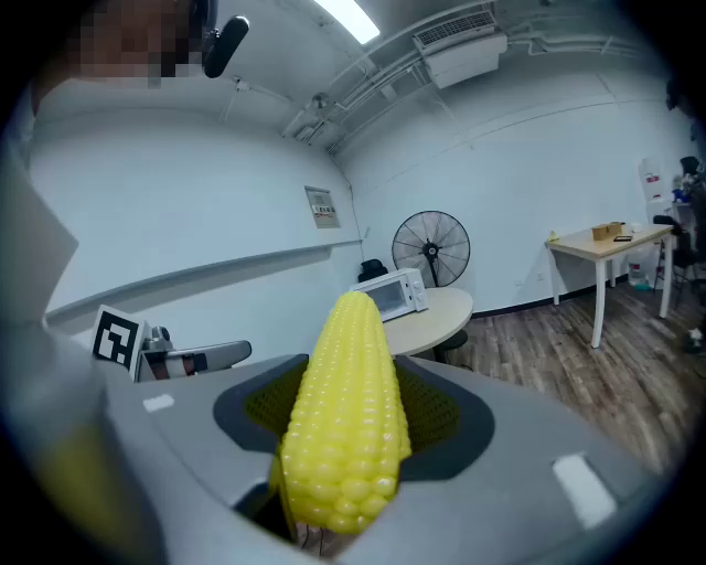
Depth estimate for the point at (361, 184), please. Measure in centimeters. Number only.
231.1

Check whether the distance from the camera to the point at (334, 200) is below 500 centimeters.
yes

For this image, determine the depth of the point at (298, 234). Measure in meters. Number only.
1.593

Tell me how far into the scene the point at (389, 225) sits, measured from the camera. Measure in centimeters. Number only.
223.1

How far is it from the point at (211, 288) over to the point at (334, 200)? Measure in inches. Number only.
71.0

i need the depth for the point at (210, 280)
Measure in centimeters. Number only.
103.9

